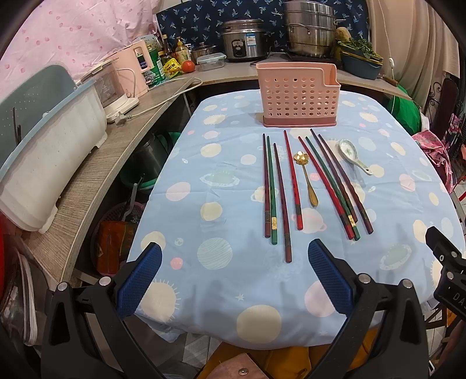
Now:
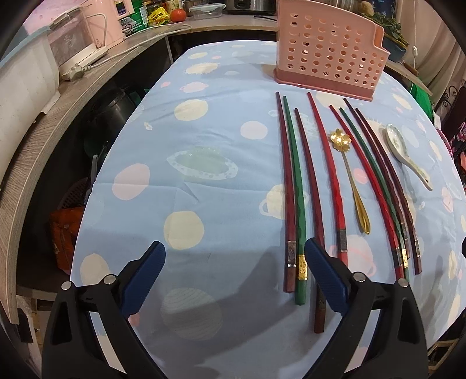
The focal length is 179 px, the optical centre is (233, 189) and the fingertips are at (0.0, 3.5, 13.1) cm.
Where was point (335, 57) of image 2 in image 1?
[299, 102]
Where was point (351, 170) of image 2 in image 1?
[307, 174]
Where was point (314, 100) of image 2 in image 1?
[287, 135]
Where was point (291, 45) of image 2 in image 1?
[269, 100]
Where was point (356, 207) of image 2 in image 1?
[309, 194]
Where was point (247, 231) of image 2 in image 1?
[245, 208]
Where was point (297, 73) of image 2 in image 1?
[276, 118]
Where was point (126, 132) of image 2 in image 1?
[169, 164]
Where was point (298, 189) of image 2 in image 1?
[272, 187]
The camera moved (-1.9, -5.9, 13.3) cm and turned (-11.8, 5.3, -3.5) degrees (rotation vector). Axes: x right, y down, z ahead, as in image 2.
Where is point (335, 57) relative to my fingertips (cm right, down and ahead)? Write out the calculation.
In image 1: (299, 102)
Lens distortion: too large to triangulate
Depth by eye ≈ 17.2 cm
Right of the camera ≈ 14.5 cm
Down from the camera ≈ -18.7 cm
From the fingertips = (right, down, depth) − fingertips = (14.5, -18.7, 17.2) − (0.0, 3.5, 13.1) = (14.5, -22.2, 4.1) cm
Between the fingers? no
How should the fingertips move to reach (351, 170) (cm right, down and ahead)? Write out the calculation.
In image 1: (307, 174)
Lens distortion: too large to triangulate
Depth by eye ≈ 15.8 cm
Right of the camera ≈ 12.3 cm
Down from the camera ≈ -2.0 cm
From the fingertips = (right, down, depth) − fingertips = (12.3, -2.0, 15.8) − (0.0, 3.5, 13.1) = (12.3, -5.5, 2.7) cm
Between the fingers? no
